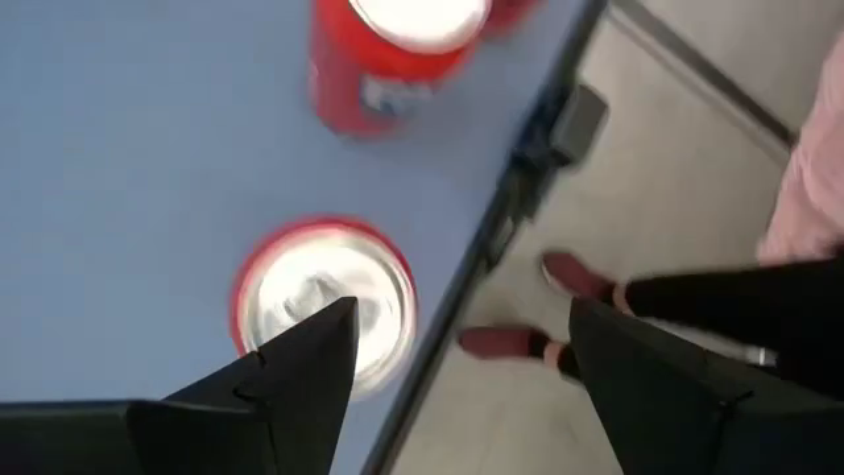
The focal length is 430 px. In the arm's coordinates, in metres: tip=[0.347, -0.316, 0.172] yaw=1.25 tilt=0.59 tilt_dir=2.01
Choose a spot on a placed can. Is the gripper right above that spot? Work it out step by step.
Placed can: at (326, 259)
Spot straight below the gripper: (409, 303)
Gap right in the image ≈ -0.027 m
Gap up in the image ≈ 0.015 m
Image right, in the arm's axes = (cos(yaw), sin(yaw)) = (cos(1.25), sin(1.25)) = (0.315, 0.949)
Image up, in the arm's axes = (-sin(yaw), cos(yaw)) = (-0.949, 0.315)
Move = gap right × image right + gap up × image up = -0.027 × (0.315, 0.949) + 0.015 × (-0.949, 0.315) = (-0.023, -0.021) m
Target = tip + move = (0.347, -0.316) + (-0.023, -0.021) = (0.324, -0.337) m
Distance to move = √((-0.023)² + (-0.021)²) = 0.031 m
Lined up (within 0.02 m)? 0.031 ≥ 0.02, so no
